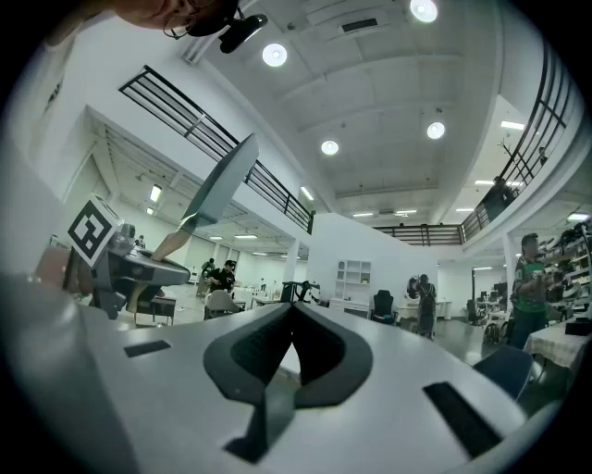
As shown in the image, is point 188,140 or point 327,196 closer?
point 188,140

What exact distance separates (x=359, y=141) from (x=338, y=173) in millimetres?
1850

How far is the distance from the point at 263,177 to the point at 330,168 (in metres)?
3.640

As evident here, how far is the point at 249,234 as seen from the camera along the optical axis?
16.050ft

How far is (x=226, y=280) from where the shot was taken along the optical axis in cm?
273.9

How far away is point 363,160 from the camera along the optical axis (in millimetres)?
4927

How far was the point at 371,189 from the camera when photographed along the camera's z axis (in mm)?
6272

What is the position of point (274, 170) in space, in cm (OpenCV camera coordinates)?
(-67.1, -197.8, 404.4)

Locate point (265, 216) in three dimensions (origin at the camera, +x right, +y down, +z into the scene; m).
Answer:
(-0.739, -0.462, 3.355)

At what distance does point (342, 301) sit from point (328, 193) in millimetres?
5003

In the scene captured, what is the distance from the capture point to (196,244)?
19.570ft

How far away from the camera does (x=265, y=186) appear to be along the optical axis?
3.547m

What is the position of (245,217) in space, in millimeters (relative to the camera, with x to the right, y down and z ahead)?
(-1351, -479, 3591)

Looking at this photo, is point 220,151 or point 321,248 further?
point 321,248

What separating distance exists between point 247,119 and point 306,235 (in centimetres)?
408.2

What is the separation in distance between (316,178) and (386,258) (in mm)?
4065

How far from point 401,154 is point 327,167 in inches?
120.32

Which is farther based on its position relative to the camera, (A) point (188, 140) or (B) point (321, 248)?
(B) point (321, 248)

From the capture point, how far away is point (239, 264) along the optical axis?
6.837m

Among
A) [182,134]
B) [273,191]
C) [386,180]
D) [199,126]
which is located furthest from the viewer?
[386,180]

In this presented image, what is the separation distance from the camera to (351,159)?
5.049 metres

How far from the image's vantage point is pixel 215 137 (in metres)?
2.554

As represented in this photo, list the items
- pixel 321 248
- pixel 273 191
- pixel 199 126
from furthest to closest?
1. pixel 321 248
2. pixel 273 191
3. pixel 199 126
